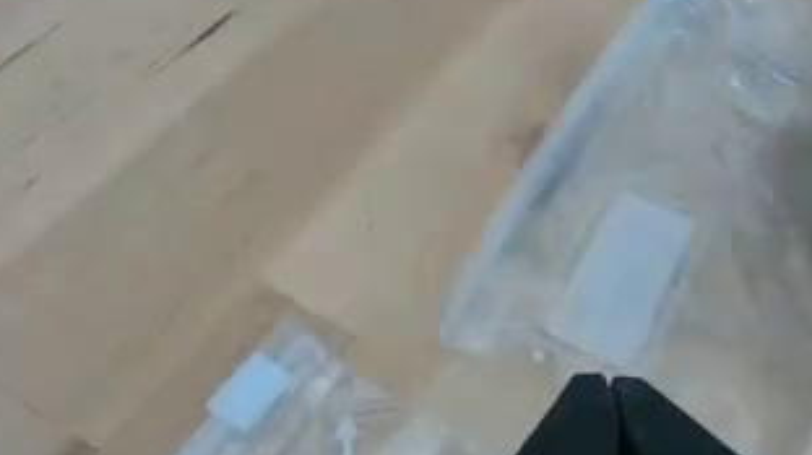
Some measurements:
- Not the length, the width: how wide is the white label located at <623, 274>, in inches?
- 0.8 in
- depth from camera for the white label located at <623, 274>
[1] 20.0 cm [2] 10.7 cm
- [1]
